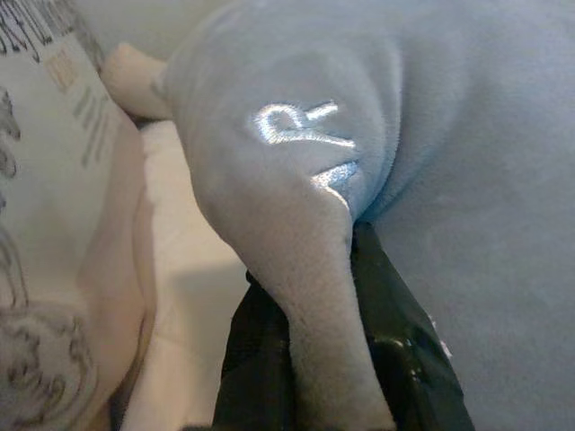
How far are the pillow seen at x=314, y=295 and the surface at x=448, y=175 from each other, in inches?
2.6 in

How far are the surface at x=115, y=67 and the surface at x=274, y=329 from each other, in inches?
37.0 in

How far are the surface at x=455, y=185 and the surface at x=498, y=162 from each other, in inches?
0.6 in

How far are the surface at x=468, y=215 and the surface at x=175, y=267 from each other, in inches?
14.4 in

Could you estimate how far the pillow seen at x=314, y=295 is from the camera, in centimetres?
5.9 cm

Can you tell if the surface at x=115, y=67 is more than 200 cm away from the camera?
No

